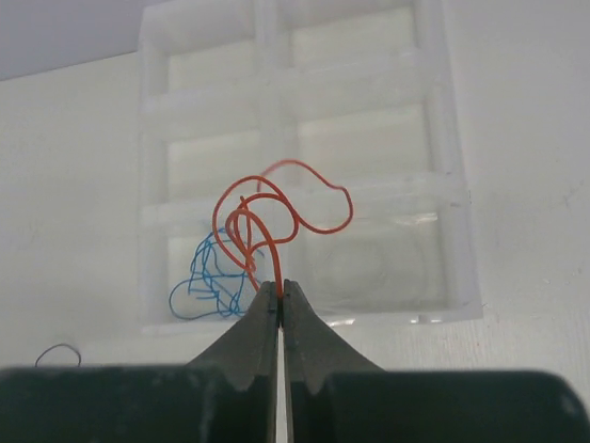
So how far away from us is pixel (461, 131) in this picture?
17.6 inches.
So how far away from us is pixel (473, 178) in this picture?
17.1 inches.
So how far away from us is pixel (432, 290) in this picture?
16.4 inches.
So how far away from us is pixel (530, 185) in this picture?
16.6 inches.
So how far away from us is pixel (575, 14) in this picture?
17.5 inches.
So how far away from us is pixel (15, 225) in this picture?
21.9 inches.
